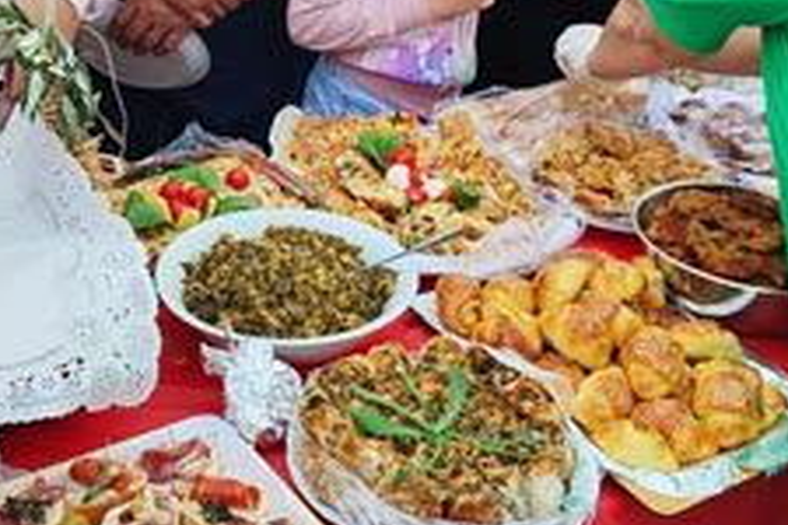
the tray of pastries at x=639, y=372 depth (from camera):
1.60 metres.
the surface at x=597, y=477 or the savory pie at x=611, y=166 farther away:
The savory pie at x=611, y=166.
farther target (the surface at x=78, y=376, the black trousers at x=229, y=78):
The black trousers at x=229, y=78.
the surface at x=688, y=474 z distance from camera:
1.52 metres.
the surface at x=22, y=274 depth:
1.48 metres.
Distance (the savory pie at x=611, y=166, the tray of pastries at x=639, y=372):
0.45 metres.
